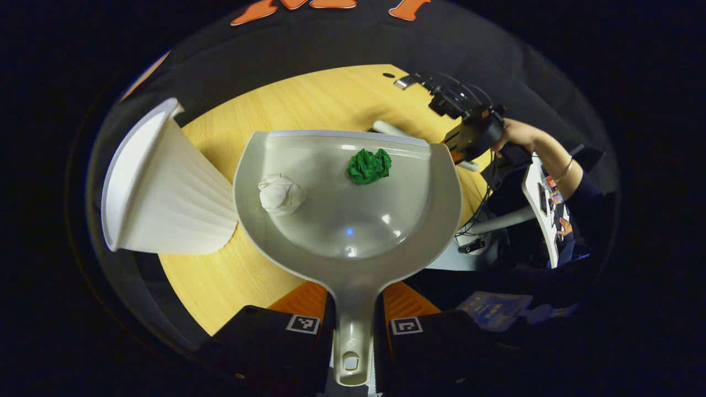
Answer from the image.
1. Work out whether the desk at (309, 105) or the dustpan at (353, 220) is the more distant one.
desk
